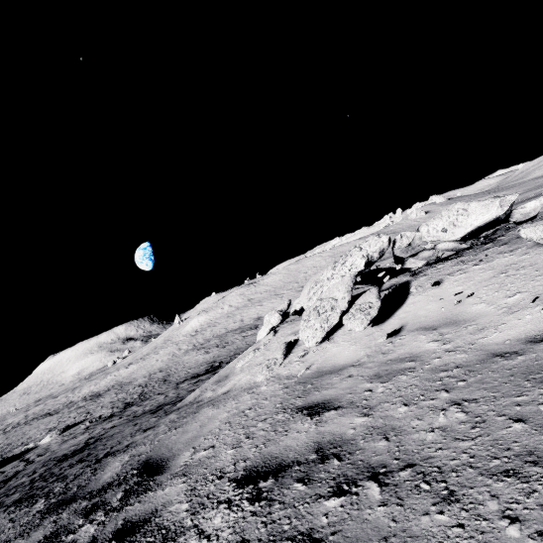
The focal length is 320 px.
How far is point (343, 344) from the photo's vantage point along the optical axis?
538 cm

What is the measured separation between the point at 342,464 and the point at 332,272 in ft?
16.8

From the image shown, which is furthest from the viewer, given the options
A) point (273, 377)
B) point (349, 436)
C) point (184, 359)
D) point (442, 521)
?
point (184, 359)

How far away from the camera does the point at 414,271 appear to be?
23.1 ft

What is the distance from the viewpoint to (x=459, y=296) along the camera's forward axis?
4.60 meters

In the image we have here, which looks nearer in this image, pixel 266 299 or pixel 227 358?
pixel 227 358

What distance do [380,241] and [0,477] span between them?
24.1 metres

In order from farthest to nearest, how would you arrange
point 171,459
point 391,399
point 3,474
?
point 3,474
point 171,459
point 391,399

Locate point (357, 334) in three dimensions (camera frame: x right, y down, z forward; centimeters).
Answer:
(147, 109, 545)

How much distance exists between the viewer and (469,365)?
117 inches

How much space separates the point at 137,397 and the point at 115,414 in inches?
226

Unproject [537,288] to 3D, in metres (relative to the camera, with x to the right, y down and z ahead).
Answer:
(3.10, 0.21, 3.63)

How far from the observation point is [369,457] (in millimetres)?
2271

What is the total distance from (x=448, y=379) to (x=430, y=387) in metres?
0.19

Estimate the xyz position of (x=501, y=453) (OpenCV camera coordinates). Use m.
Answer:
(1.28, 1.01, 1.78)

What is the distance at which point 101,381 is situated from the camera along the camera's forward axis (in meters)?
70.9

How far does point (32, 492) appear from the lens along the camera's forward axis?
7040 millimetres

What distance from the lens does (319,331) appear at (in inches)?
233

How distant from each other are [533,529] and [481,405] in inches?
41.6

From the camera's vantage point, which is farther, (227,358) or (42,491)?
(227,358)

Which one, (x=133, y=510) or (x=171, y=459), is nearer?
(x=133, y=510)

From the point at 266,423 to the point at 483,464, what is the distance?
244 centimetres

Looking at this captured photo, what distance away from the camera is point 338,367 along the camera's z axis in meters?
4.66
